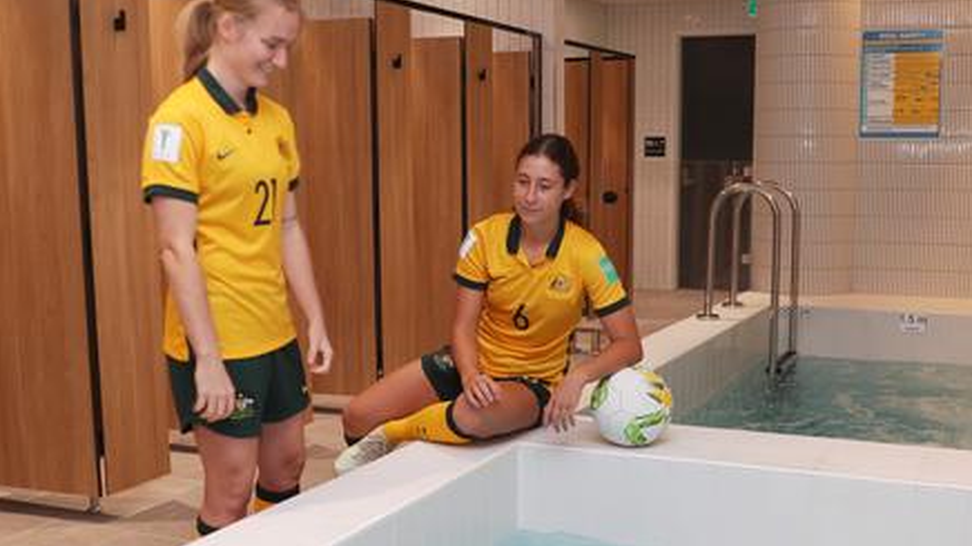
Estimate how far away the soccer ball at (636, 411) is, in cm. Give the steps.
Endpoints: (588, 406), (672, 406)
Actual span ≈ 20.3 cm
Span in the image = 672 − 588 = 84 px
Focal length ≈ 1080 px
Distance = focal length × actual span / span in the image = 1080 × 20.3 / 84 = 261.0 cm
